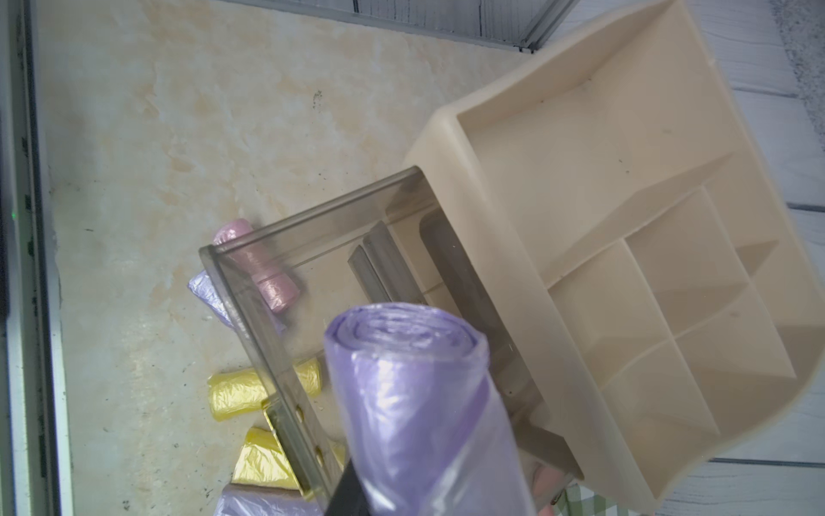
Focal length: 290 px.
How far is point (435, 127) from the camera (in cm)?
13.6
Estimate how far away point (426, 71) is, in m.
0.454
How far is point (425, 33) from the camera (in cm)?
46.4
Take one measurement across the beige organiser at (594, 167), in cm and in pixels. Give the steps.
True span ~ 20.4 cm
Edge pixels: (531, 59), (712, 456)
Span in the image = sqrt((712 - 531)**2 + (456 - 59)**2) = 436 px
